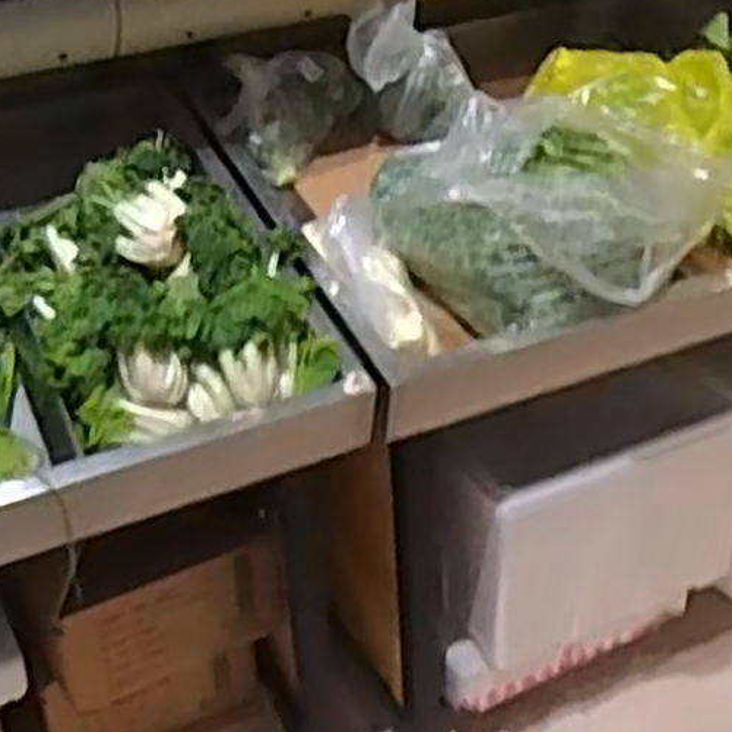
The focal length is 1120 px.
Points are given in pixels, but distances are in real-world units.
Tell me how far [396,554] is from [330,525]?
0.348ft

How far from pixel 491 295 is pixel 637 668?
0.824m

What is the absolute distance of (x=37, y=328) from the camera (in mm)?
1247

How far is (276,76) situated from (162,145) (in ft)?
0.687

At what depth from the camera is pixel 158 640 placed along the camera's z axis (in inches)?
60.08

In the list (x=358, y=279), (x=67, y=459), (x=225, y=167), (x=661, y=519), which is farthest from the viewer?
(x=661, y=519)

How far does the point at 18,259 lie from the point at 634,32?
1.151m

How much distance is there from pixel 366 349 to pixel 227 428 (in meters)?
0.180

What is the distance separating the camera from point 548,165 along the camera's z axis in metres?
1.362

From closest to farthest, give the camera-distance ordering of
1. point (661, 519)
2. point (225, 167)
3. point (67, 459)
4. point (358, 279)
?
point (67, 459), point (358, 279), point (225, 167), point (661, 519)

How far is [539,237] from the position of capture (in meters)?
1.282

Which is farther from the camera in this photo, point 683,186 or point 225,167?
point 225,167

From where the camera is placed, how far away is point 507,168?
1345mm

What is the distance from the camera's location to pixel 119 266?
1.293m

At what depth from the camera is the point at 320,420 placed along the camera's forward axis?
1.259 metres

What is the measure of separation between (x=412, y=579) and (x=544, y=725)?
0.417 metres

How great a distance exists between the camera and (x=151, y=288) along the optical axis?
1.286 m

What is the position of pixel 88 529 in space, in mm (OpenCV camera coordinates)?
(-298, 175, 1199)

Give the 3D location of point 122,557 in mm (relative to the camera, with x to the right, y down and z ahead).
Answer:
(-306, 239, 1408)

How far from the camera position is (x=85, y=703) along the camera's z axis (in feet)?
4.957

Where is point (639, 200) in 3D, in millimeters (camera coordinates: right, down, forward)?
(314, -192, 1315)

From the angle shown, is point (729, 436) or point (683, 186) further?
point (729, 436)

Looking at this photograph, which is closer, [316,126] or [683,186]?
[683,186]
